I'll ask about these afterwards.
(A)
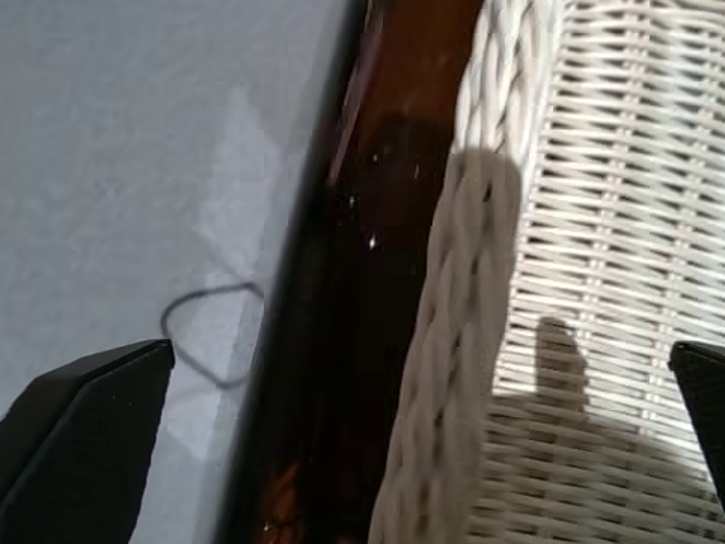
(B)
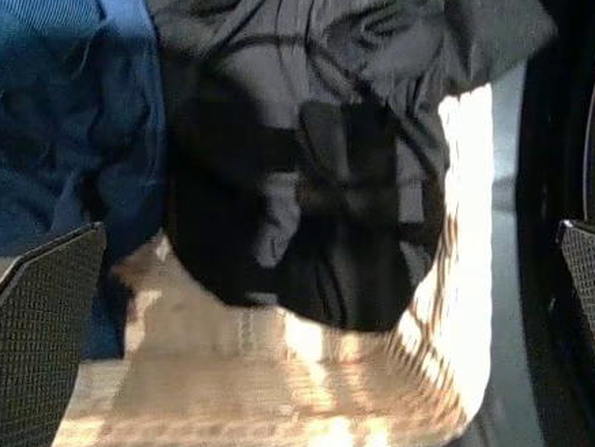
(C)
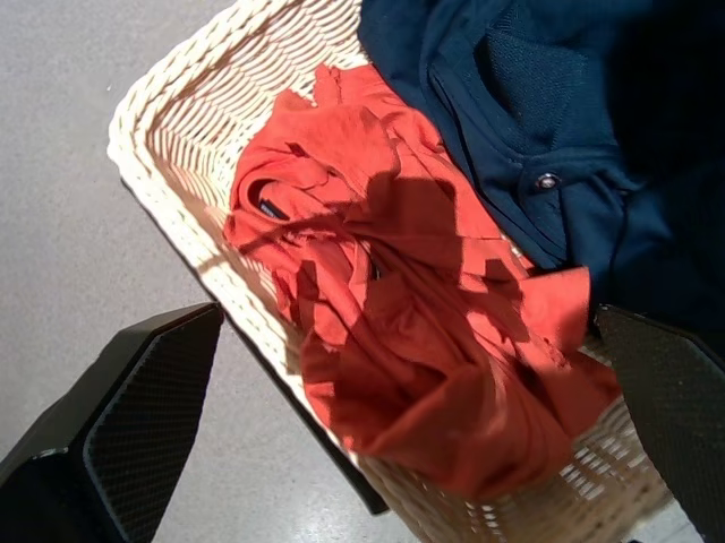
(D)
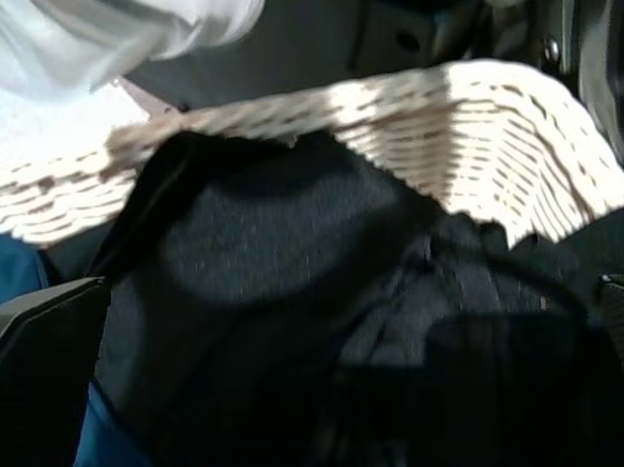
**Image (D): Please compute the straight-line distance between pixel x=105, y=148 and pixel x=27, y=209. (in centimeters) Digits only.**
3.5

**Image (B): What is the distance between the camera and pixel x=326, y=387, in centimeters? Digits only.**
28.5

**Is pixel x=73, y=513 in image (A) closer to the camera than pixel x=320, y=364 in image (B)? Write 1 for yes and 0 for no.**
1

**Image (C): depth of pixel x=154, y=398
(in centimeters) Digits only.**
7.8

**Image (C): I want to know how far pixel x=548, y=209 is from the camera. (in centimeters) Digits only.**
22.7

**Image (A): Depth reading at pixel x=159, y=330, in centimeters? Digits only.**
23.0

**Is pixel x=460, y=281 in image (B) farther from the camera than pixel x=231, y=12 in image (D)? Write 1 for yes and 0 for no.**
1

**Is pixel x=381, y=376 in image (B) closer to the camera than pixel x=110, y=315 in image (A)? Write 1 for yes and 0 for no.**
0

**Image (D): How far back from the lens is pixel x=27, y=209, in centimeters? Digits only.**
18.6

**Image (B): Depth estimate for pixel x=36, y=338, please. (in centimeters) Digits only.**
8.0

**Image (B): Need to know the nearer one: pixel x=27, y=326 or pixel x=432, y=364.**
pixel x=27, y=326

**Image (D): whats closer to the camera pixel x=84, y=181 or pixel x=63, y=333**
pixel x=63, y=333

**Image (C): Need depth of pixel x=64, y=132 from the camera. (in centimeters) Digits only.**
63.0

